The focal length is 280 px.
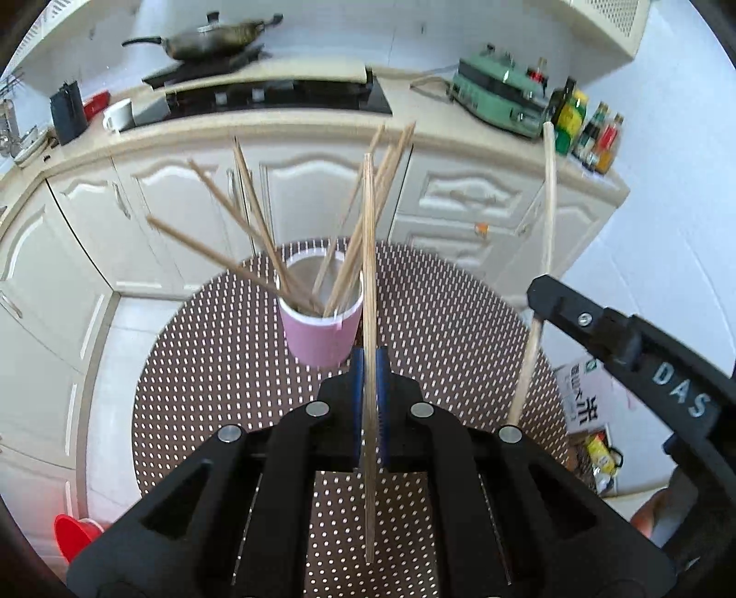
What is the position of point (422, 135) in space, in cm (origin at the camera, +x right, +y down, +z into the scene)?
(11.3, -32.3, 54.9)

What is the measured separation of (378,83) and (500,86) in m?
0.401

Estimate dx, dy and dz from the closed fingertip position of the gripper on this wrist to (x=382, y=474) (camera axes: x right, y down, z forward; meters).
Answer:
(0.013, 0.159, 0.113)

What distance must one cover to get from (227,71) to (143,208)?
1.490 feet

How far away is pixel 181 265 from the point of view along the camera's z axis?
2.748 feet

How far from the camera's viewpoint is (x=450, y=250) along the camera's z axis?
0.881 meters

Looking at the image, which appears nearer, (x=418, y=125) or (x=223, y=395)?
(x=223, y=395)

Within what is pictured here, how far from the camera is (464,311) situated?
1.264 feet

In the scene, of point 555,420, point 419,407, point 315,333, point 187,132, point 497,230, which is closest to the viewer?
point 419,407

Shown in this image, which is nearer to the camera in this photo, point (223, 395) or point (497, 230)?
point (223, 395)

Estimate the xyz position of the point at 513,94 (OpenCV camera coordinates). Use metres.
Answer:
(0.383, -0.508, 0.564)

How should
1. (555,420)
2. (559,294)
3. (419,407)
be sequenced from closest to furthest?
(419,407)
(559,294)
(555,420)

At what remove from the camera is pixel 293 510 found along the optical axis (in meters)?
0.043

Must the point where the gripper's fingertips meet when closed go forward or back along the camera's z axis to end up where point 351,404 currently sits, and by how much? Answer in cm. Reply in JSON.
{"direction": "back", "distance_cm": 4.9}

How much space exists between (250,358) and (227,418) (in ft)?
0.250

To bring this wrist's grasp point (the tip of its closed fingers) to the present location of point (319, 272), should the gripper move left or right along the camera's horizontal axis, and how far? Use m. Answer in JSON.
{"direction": "left", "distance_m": 0.048}

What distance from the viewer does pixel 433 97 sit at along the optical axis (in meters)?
0.757

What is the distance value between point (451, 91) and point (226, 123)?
28.41 inches

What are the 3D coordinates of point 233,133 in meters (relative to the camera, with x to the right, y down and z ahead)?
(-0.293, -0.326, 0.499)

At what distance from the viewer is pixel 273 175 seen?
61.2cm

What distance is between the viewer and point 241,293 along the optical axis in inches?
13.69

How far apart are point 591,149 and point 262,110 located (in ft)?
3.301

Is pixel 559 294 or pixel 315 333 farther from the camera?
pixel 315 333

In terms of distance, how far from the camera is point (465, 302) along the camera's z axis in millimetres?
394

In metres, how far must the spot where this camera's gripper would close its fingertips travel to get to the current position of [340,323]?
0.112

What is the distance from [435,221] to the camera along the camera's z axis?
2.544 feet

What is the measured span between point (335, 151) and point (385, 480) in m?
0.607
